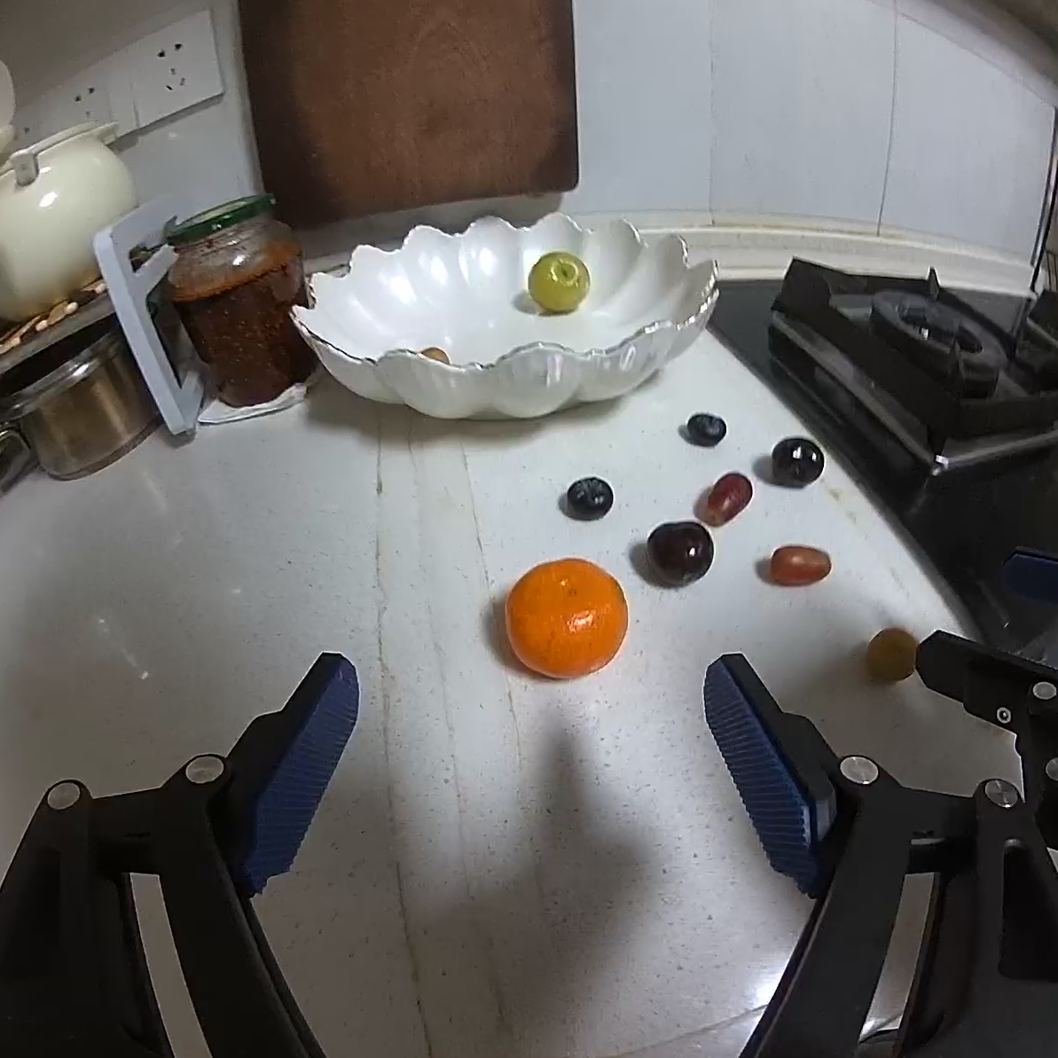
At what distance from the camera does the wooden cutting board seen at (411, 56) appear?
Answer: 30.7 centimeters.
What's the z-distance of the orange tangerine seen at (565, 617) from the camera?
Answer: 18.4 centimeters.
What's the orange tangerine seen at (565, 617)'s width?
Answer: 4.4 centimeters.
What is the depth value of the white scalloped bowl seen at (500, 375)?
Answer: 25.0 centimeters.
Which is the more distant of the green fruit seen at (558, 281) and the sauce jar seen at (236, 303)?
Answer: The green fruit.
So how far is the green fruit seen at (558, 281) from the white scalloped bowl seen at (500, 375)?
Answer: 17.4 centimeters.
